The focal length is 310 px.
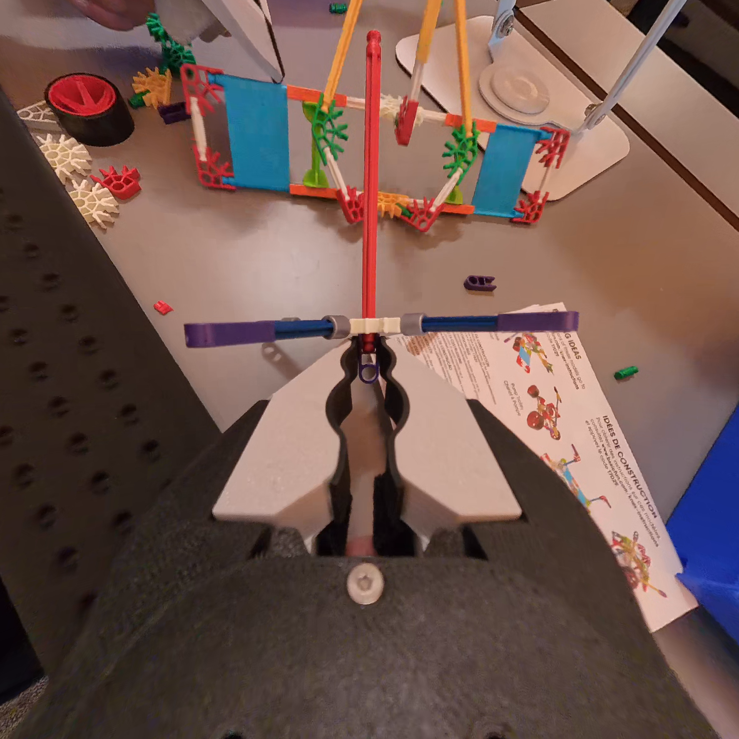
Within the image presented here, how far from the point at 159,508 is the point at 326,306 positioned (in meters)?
0.17

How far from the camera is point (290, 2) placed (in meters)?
0.30

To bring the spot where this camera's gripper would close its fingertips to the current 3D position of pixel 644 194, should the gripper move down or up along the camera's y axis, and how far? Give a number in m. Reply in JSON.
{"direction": "up", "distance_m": 0.158}

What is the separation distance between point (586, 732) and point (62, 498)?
7.57 inches

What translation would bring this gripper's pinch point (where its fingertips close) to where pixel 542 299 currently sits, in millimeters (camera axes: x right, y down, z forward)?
(137, -41, 94)

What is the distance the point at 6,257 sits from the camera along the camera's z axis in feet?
0.54

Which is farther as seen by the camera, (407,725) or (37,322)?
(37,322)

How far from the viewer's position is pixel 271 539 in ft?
0.20

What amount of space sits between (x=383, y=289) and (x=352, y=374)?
0.395ft

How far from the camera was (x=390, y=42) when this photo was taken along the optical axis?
1.023 feet

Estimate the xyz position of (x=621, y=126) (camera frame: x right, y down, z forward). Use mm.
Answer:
(273, -263, 336)

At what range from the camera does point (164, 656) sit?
4.2 centimetres

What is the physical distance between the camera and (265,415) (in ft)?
0.29

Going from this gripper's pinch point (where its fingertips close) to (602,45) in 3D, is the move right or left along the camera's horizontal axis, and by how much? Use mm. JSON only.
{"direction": "right", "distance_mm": 286}

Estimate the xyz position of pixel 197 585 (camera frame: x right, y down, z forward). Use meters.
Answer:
(-0.027, 0.034, 0.049)

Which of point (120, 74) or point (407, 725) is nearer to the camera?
point (407, 725)

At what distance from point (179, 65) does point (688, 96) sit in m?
0.57

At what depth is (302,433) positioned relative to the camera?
0.269 feet

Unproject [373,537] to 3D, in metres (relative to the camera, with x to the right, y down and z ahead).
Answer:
(0.002, 0.094, 0.173)

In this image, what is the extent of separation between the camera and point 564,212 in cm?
28.1

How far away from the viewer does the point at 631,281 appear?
10.57 inches

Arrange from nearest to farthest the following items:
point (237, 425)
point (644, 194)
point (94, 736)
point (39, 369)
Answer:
point (94, 736)
point (237, 425)
point (39, 369)
point (644, 194)

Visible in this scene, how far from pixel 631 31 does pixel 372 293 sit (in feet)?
1.94

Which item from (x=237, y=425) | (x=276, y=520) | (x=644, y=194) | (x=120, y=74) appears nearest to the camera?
(x=276, y=520)

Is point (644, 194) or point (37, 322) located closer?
point (37, 322)

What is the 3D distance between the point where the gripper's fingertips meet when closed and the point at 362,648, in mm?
122

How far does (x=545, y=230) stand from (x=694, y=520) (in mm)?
233
